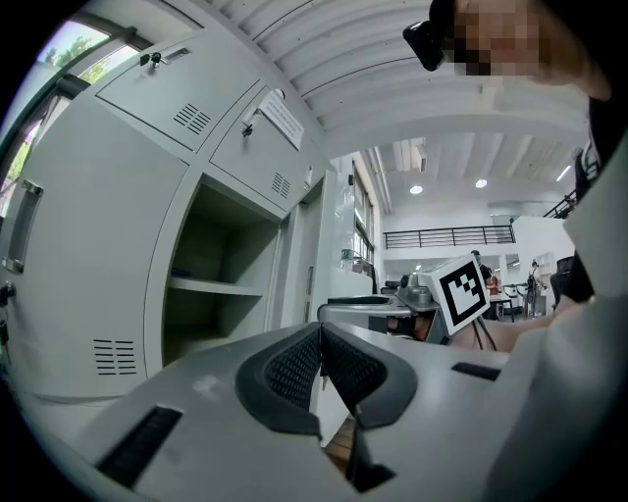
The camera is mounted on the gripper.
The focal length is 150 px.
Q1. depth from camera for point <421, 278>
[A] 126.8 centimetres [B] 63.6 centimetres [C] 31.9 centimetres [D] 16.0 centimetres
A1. D

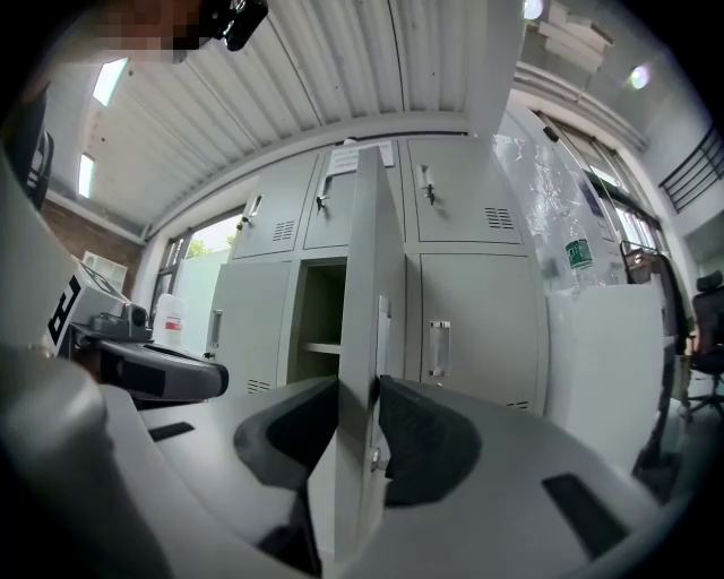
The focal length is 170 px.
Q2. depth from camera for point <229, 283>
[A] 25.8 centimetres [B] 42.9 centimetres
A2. B

